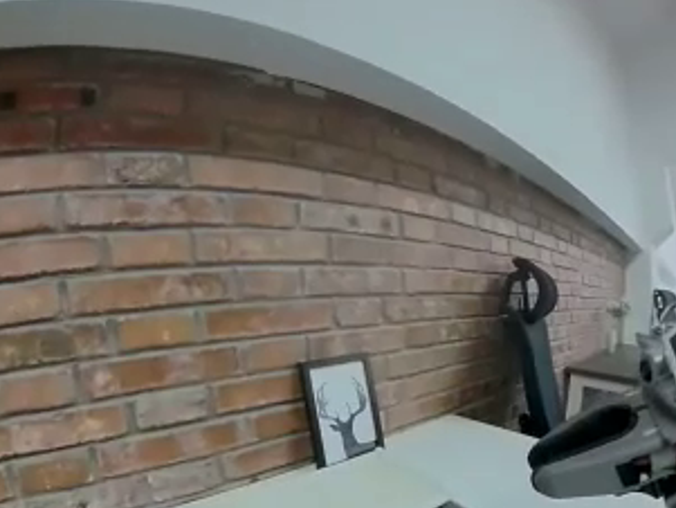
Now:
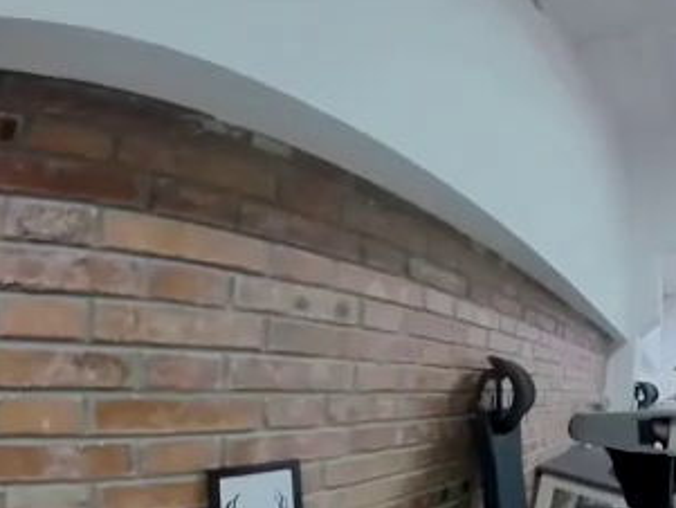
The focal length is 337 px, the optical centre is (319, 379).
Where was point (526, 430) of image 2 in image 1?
[553, 332]
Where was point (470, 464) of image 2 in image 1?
[507, 359]
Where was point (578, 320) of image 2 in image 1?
[592, 229]
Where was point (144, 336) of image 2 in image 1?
[237, 256]
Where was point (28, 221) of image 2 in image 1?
[125, 170]
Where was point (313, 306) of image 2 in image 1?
[362, 223]
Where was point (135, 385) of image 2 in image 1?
[234, 297]
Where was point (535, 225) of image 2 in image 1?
[541, 138]
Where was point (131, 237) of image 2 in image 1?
[213, 176]
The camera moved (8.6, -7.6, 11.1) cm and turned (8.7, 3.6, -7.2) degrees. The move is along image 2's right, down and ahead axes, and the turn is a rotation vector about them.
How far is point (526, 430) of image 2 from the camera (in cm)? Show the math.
In image 1: (553, 332)
Lens distortion: too large to triangulate
Estimated depth ≈ 113.9 cm
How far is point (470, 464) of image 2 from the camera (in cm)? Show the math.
In image 1: (507, 359)
Lens distortion: too large to triangulate
Estimated depth ≈ 90.6 cm
